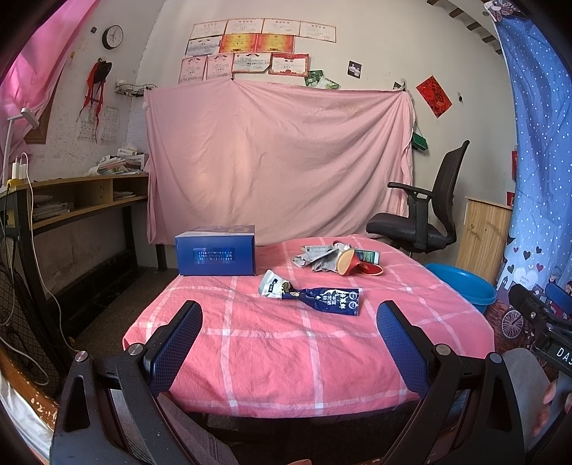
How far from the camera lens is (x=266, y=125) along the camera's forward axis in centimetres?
125.9

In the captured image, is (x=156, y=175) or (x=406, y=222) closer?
(x=406, y=222)

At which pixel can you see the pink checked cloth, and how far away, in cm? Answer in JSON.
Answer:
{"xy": [286, 343], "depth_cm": 23.8}

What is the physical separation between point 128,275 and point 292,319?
1581 mm

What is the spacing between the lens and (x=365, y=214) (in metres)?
1.428

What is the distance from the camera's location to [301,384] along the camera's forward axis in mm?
201

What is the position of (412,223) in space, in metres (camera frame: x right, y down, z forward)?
(0.648, -0.094, 1.007)

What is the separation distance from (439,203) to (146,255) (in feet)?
6.502

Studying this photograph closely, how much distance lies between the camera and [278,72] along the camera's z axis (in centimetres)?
117.5

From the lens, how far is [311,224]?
1425 mm

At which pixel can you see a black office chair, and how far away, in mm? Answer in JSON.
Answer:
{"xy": [425, 218], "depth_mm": 801}

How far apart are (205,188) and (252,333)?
4.114ft

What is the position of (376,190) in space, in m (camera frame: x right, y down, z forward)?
(0.609, -0.343, 1.388)

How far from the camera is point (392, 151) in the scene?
4.327ft

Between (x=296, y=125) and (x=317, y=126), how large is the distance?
133 millimetres

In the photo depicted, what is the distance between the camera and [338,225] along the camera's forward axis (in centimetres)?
144.7

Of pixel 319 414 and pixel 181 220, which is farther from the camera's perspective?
pixel 181 220

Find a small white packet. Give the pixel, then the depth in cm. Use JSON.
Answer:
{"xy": [271, 287], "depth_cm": 32.0}

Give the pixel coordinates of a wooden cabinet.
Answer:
(484,234)

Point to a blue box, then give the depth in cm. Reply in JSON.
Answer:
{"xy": [215, 255], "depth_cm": 36.8}

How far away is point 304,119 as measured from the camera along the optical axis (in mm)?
1263

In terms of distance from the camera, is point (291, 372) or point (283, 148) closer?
point (291, 372)

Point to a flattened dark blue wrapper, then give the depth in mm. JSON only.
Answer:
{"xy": [325, 301], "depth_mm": 301}
